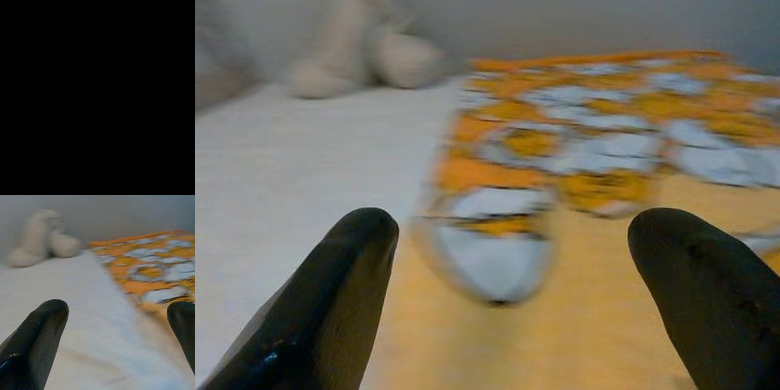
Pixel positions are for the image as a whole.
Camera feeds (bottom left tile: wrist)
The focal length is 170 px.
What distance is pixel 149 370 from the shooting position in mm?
312

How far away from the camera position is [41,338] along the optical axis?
69mm

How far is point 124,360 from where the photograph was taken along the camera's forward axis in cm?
34.2

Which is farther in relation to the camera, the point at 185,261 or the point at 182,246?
the point at 182,246

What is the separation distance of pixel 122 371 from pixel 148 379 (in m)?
0.05

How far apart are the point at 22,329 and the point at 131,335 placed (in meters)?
0.36

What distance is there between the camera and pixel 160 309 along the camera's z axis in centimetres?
44.4

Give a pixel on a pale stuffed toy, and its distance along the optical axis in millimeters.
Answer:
[42, 235], 1032 millimeters

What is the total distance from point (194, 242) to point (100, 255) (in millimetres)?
581

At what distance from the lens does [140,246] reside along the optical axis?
105.5cm

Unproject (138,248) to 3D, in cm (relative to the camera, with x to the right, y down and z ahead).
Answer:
(25.4, -27.6, 102.7)

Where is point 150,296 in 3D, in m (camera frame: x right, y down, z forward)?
(0.170, 0.013, 0.524)

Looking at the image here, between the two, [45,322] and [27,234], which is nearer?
[45,322]

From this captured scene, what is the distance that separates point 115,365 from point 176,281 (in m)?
0.39

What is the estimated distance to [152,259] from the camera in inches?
32.35

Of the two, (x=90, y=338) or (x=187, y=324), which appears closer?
(x=187, y=324)

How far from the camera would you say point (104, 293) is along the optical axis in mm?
612

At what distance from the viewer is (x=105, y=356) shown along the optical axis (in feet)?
1.17
